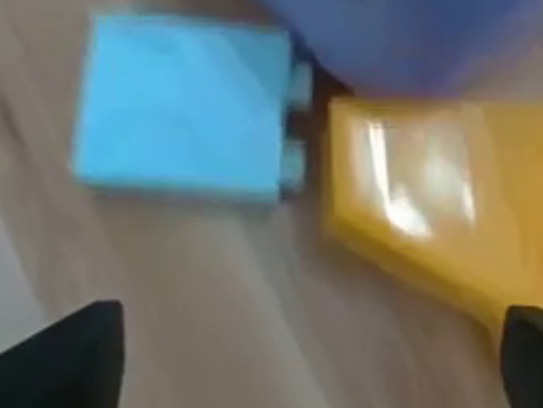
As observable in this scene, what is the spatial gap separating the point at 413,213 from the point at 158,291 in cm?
5.6

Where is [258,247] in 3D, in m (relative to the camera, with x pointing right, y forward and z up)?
(-0.003, 0.148, -0.009)

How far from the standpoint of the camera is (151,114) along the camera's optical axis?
0.135m

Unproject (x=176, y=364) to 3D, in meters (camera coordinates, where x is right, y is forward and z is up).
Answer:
(-0.019, 0.144, -0.032)

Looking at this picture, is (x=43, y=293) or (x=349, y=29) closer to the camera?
(x=349, y=29)

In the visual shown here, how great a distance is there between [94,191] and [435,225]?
7.1cm

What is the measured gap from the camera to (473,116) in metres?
0.120

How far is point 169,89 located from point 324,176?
0.033 m

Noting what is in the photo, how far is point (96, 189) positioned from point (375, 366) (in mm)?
67

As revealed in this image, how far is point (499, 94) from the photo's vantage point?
15.3cm

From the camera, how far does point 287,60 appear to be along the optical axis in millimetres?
138

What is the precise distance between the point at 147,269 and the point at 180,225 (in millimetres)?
11

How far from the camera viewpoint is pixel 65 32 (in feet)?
0.506

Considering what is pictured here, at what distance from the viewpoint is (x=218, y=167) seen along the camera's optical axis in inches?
5.28

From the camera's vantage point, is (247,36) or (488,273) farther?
(247,36)

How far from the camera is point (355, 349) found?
0.145 meters

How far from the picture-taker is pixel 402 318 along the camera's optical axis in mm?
146

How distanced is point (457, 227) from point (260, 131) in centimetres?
4.1

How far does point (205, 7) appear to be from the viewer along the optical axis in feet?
0.510

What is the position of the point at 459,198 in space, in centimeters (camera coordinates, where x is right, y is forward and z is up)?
(3.1, 11.8, 0.1)
